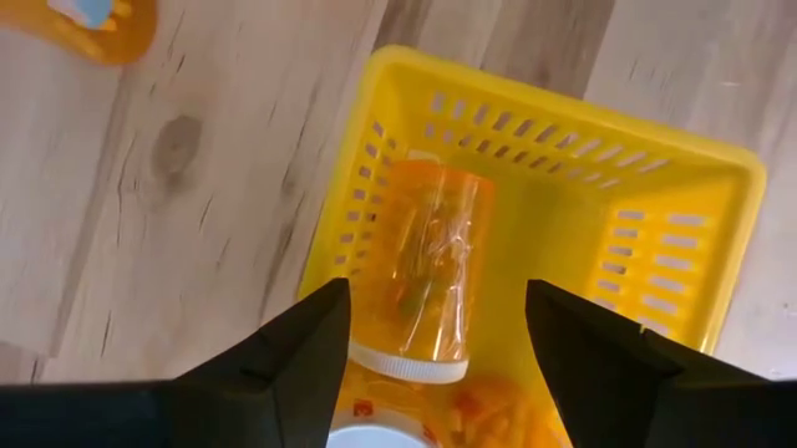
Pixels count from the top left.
**Question:** what sideways move puts the gripper in line with the bottle at pixel 429,276?
**Answer:** left by 0.3 cm

**Question:** Tell me the distance from the viewpoint to the bottle at pixel 429,276.
**Answer:** 13.1 cm

